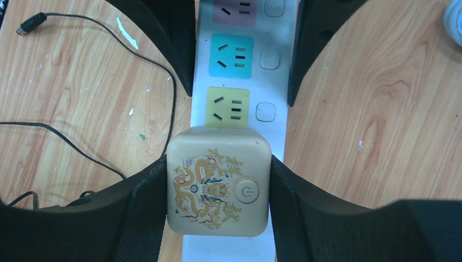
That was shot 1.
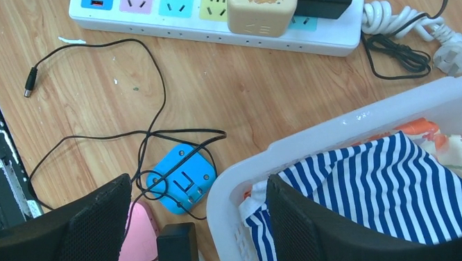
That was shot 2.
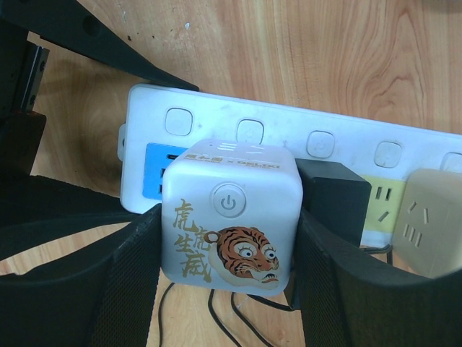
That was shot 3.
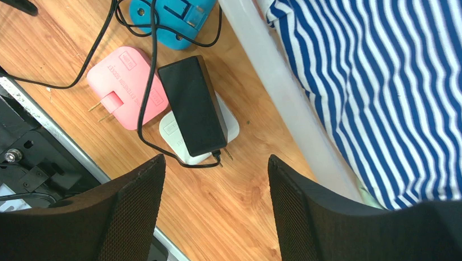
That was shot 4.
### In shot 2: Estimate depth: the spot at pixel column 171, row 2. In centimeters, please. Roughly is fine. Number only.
31

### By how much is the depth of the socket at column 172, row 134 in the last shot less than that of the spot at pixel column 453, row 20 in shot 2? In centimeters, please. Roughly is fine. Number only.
12

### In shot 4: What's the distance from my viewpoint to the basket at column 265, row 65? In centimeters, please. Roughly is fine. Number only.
12

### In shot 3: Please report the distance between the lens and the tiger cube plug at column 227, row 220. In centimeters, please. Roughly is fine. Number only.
13

